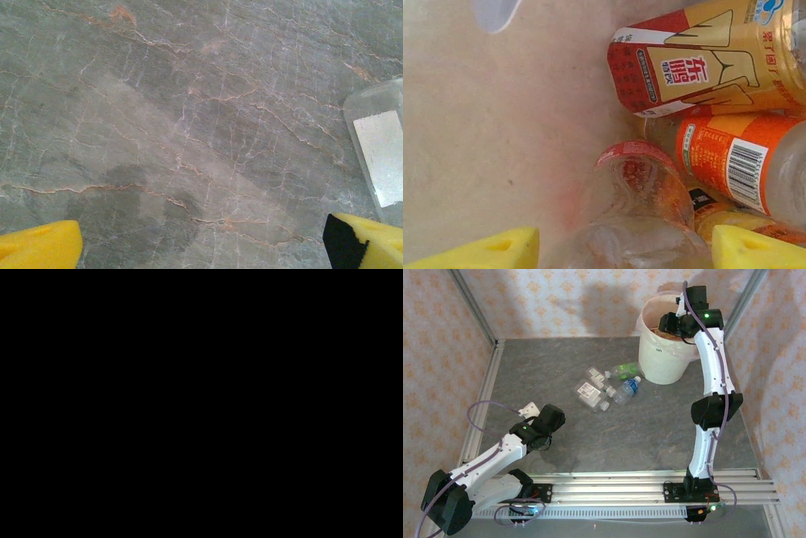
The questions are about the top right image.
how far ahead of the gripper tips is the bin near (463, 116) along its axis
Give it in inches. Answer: 2.7 in
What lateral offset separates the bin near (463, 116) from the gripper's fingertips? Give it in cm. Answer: left by 7.0 cm
